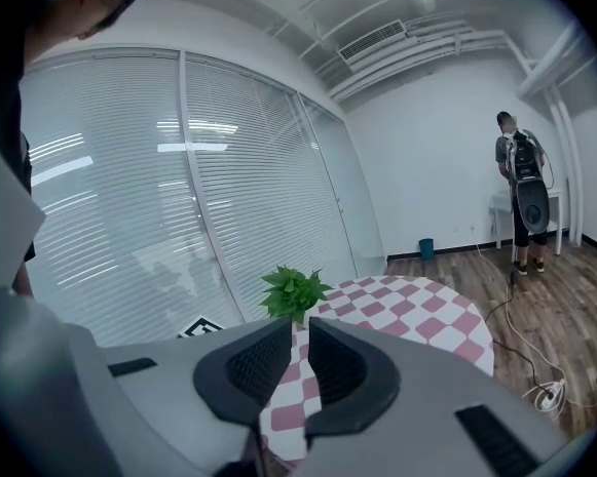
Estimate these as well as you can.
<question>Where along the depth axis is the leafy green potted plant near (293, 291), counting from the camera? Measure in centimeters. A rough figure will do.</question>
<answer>I'd say 45 cm.</answer>
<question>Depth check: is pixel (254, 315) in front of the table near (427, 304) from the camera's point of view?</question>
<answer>no</answer>
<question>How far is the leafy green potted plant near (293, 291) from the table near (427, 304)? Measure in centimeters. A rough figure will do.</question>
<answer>They're about 47 cm apart.</answer>
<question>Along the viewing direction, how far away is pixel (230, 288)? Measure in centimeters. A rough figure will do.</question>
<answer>The depth is 63 cm.</answer>
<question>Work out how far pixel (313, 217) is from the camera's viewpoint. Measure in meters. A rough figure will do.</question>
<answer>Estimated at 1.13 m.</answer>
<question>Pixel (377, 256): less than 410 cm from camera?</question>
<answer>yes</answer>
